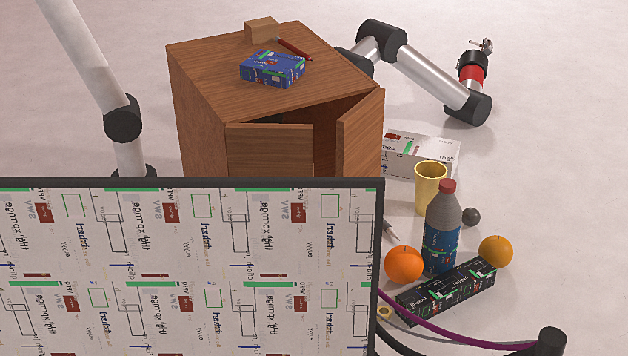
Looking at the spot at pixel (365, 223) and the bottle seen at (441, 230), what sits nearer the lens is the spot at pixel (365, 223).
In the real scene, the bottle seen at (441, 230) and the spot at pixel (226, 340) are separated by 0.507 metres, point to point.
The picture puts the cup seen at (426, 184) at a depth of 1.357 metres.
